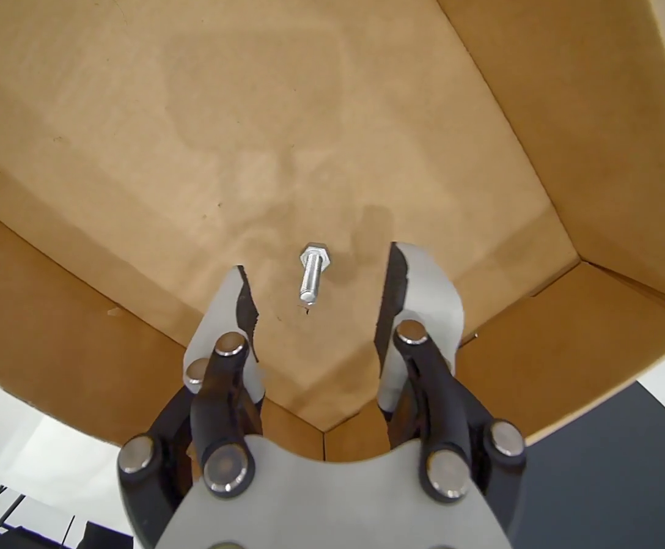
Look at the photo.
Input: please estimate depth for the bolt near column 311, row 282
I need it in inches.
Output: 5.4 in
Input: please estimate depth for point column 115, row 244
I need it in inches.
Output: 5.7 in
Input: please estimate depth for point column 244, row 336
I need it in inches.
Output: 3.6 in
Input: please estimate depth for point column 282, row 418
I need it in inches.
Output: 7.7 in
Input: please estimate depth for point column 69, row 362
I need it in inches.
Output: 4.9 in
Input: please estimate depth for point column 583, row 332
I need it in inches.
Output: 5.4 in
